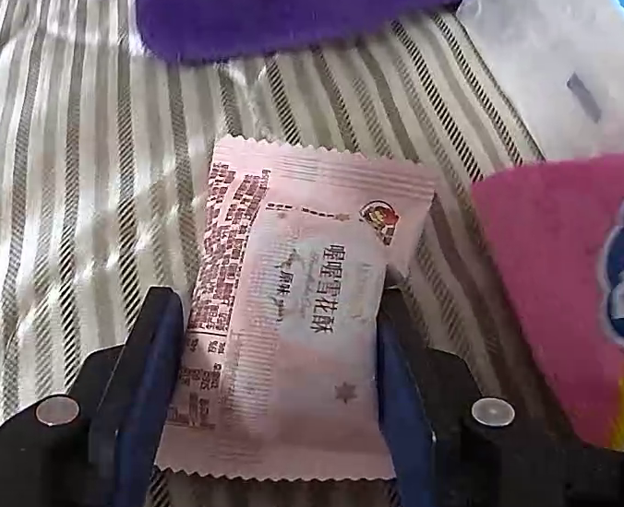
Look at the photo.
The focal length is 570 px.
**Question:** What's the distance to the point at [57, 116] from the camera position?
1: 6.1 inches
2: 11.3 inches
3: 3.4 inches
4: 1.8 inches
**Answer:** 1

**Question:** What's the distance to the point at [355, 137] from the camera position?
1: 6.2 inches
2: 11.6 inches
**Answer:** 1

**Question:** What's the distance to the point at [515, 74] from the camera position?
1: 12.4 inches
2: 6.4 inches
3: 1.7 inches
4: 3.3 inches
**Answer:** 2

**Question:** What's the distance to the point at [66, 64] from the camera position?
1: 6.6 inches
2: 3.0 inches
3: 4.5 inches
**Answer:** 1

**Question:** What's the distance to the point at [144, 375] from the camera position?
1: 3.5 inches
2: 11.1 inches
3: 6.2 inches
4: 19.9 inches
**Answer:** 1

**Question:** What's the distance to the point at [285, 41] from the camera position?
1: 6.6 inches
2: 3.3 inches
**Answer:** 1

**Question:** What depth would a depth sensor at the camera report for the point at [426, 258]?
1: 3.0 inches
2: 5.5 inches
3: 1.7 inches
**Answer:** 2

